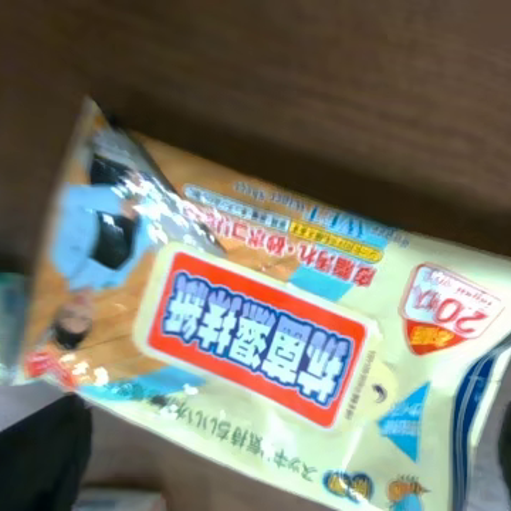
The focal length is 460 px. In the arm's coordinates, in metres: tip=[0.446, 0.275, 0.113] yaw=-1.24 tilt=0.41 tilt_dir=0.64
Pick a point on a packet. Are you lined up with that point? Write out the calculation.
Packet: at (288, 332)
Spot straight below the gripper: (321, 334)
Error right in the image ≈ -0.013 m
Error up in the image ≈ -0.001 m
Image right, in the arm's axes = (cos(yaw), sin(yaw)) = (cos(-1.24), sin(-1.24)) = (0.325, -0.946)
Image up, in the arm's axes = (-sin(yaw), cos(yaw)) = (0.946, 0.325)
Move = error right · image right + error up · image up = -0.013 · (0.325, -0.946) + (-0.001) · (0.946, 0.325) = (-0.005, 0.012) m
Goal = tip + move = (0.446, 0.275) + (-0.005, 0.012) = (0.441, 0.287) m
Distance to move = √((-0.005)² + 0.012²) = 0.013 m
Lined up (within 0.02 m)? 0.013 < 0.02, so yes
